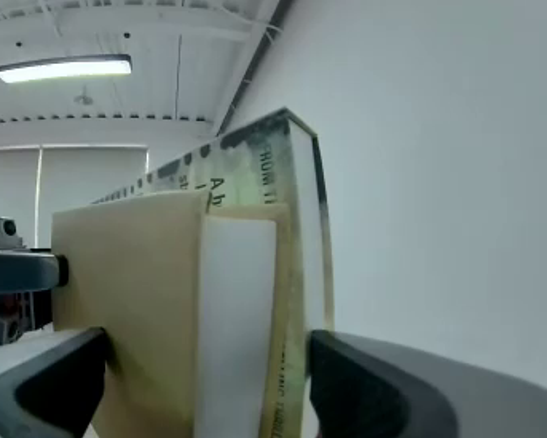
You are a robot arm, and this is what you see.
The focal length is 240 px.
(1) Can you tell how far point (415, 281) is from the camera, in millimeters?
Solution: About 687 mm.
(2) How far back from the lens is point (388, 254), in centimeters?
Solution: It's about 79.3 cm away.
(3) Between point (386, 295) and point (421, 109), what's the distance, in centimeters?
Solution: About 57.9 cm.
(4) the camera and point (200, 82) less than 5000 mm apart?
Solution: Yes
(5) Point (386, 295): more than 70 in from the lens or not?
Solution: No
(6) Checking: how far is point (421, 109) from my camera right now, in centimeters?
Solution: 66.3 cm or so.
